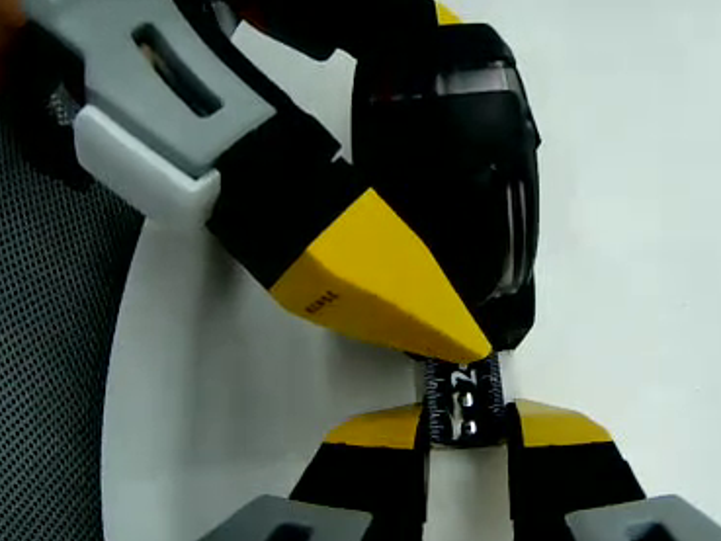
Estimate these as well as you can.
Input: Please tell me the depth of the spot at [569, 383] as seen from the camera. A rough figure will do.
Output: Estimated at 124 mm.
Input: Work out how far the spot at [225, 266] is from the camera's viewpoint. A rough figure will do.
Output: 178 mm or so.
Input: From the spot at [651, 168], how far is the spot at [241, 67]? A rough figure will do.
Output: Straight line: 174 mm.
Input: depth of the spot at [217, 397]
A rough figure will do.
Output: 152 mm, roughly.
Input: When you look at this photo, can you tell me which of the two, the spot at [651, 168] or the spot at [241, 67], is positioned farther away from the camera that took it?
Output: My answer is the spot at [651, 168].
